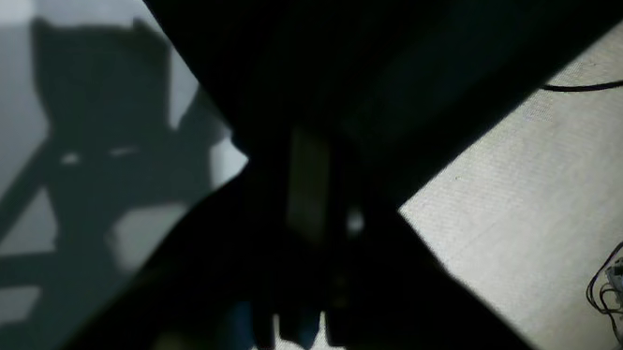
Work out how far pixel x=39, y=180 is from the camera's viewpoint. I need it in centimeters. 17.5 centimeters
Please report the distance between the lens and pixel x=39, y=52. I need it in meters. 0.158 meters
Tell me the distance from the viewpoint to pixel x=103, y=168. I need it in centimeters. 18.3 centimeters
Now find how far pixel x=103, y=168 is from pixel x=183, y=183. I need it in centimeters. 3.0 centimeters
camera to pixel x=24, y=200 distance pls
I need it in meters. 0.176 meters
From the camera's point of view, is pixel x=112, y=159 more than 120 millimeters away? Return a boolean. True
